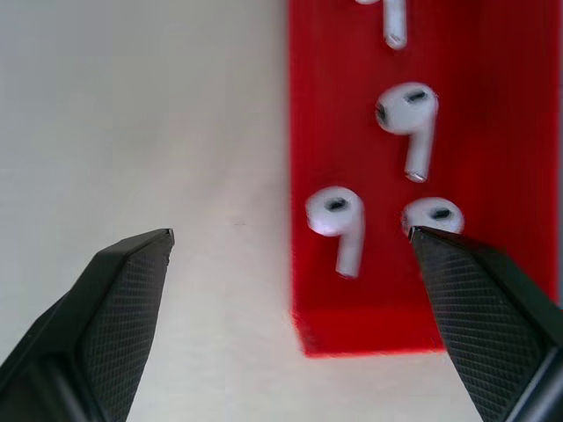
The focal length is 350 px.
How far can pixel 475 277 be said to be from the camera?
7.2cm

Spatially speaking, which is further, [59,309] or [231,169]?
[231,169]

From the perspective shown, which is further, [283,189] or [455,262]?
[283,189]

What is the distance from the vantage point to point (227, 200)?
16.5cm

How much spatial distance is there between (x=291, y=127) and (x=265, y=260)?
0.064m

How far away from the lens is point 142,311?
3.02 inches

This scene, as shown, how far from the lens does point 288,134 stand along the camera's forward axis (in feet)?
0.542

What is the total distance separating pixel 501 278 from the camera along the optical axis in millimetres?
67

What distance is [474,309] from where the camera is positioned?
0.237 feet

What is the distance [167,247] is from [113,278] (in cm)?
2.9

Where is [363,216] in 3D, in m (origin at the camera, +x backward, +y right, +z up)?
(-0.161, 0.040, -0.002)

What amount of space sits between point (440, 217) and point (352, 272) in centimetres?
4.6

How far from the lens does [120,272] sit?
0.068m

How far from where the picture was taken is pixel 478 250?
0.075 metres

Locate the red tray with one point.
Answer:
[501, 176]

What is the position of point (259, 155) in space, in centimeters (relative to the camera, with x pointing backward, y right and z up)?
(-16.6, -0.9, 2.7)

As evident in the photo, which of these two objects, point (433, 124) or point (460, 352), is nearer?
point (460, 352)
